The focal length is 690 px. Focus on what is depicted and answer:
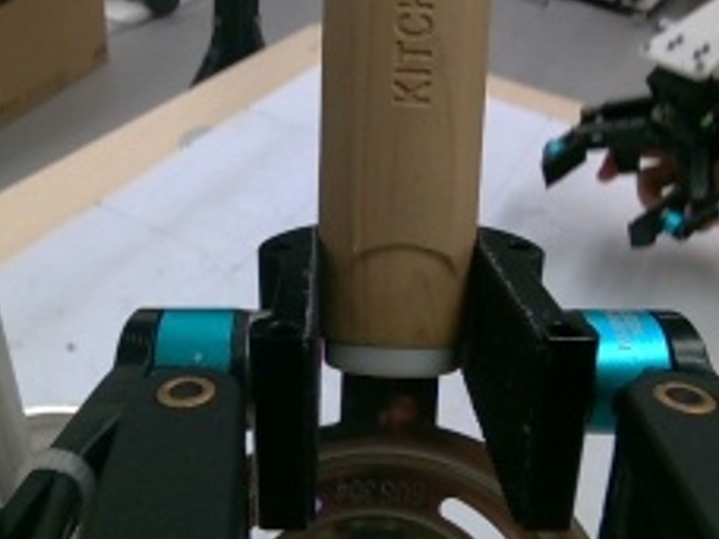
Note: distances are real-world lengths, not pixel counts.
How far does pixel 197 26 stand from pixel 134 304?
2296 millimetres

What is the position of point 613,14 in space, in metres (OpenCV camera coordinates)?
(1.170, -1.183, 3.182)

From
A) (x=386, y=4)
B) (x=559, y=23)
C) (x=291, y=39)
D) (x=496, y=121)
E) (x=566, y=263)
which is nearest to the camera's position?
(x=386, y=4)

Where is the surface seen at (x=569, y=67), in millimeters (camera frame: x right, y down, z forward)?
(790, -765, 2606)

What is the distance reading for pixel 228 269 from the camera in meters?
0.477

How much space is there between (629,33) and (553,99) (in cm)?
252.7

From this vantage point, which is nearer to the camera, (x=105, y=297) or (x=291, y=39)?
(x=105, y=297)

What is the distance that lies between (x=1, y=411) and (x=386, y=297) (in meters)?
0.217

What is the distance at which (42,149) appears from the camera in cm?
172.2

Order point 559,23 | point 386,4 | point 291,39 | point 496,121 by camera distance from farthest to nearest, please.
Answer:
1. point 559,23
2. point 291,39
3. point 496,121
4. point 386,4

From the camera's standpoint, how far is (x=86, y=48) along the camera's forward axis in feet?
6.644

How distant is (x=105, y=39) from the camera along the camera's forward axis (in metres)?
2.102

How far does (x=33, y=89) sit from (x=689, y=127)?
183.7 cm

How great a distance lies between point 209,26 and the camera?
2.499 m

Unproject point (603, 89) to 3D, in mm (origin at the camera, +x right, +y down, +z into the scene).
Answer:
(878, -650, 2492)

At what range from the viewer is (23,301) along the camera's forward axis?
1.393ft

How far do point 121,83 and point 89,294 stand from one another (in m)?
1.818

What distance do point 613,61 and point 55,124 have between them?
2.073 m

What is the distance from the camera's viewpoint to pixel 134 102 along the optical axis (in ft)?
6.506

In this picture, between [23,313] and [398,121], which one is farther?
[23,313]

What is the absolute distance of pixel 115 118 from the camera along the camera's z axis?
74.92 inches

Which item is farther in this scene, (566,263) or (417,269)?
(566,263)

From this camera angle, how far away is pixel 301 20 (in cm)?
261.1
